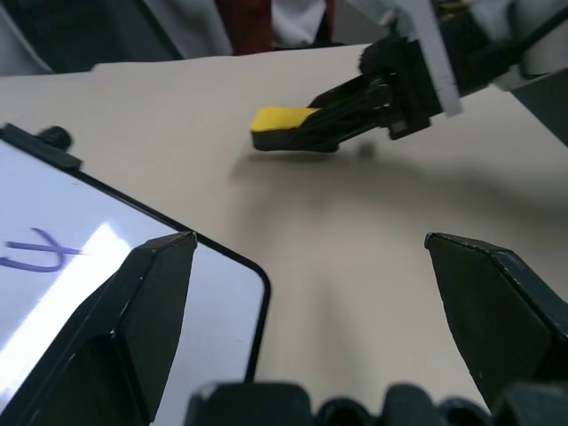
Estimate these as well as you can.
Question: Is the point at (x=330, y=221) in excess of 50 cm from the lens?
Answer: no

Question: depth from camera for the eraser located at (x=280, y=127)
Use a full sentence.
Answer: From the look of it, the eraser located at (x=280, y=127) is 24.3 cm from the camera.

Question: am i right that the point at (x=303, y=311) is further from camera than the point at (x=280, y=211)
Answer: no

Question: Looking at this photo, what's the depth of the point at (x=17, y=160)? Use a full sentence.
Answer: The range from the camera to the point at (x=17, y=160) is 15.2 cm.

